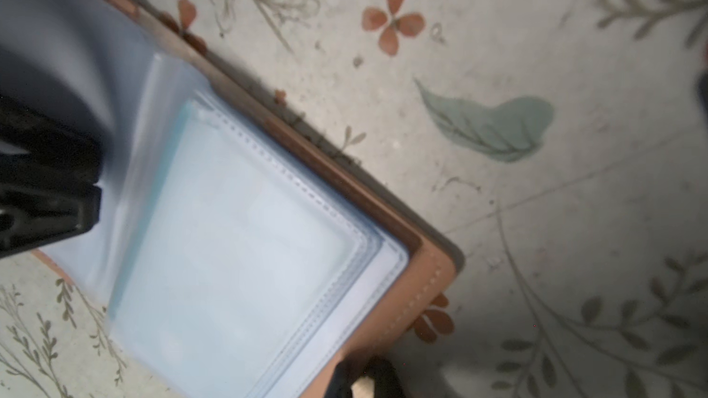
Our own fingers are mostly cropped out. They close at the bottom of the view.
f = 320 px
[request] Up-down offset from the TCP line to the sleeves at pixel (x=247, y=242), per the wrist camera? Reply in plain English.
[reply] Looks like 39 mm up.
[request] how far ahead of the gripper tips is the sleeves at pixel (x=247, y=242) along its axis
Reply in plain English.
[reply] Approx. 11 mm.
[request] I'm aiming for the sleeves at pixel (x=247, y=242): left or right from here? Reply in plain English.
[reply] That's left.
